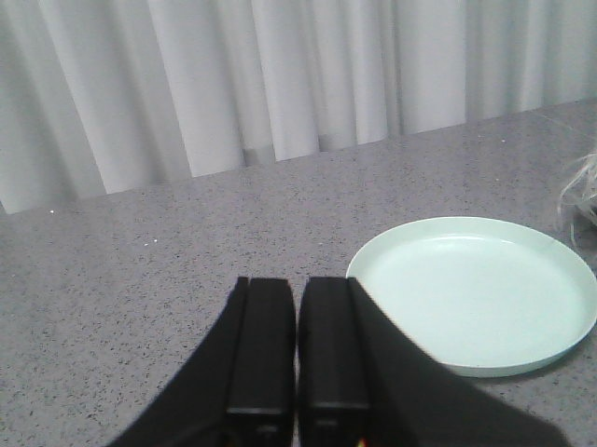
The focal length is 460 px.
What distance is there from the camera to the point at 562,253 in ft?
1.210

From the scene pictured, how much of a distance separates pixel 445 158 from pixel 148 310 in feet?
1.362

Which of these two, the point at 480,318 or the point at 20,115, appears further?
the point at 20,115

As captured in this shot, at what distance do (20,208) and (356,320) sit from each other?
737 mm

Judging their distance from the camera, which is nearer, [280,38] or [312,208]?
[312,208]

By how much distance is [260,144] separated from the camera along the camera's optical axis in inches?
29.20

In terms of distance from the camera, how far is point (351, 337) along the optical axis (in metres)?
0.091

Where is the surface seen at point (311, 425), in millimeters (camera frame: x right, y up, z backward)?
(2, -36, -75)

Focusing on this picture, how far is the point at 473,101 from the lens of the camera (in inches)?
28.68

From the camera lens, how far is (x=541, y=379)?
11.44 inches

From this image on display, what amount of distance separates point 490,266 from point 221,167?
1.439 ft

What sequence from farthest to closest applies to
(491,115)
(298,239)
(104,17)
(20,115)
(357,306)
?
1. (491,115)
2. (20,115)
3. (104,17)
4. (298,239)
5. (357,306)

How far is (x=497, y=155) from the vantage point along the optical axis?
59.5cm

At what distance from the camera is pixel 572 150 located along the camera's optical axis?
57.4cm

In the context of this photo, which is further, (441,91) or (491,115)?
(491,115)

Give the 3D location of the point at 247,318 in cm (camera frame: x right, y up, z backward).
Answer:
(-1.1, -2.4, -9.5)

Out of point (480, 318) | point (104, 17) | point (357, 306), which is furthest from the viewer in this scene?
point (104, 17)

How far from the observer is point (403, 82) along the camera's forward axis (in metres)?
0.714

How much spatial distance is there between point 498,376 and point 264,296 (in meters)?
0.253

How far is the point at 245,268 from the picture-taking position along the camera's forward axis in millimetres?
456

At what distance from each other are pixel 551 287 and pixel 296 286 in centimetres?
20.7

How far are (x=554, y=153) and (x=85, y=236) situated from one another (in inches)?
23.45

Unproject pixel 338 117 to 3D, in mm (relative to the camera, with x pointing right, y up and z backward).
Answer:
(61, 135, -723)
